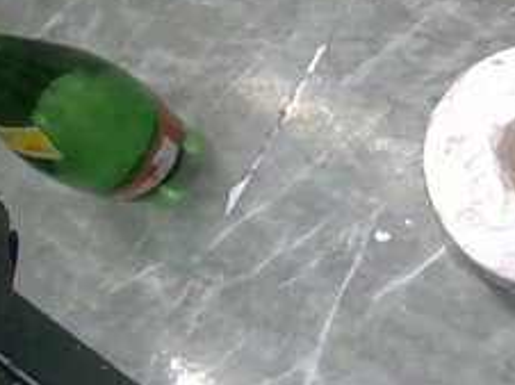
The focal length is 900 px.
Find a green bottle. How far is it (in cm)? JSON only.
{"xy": [67, 112], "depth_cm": 42.6}
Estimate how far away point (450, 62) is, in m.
0.481
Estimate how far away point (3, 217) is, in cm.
14.8
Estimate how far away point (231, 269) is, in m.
0.485
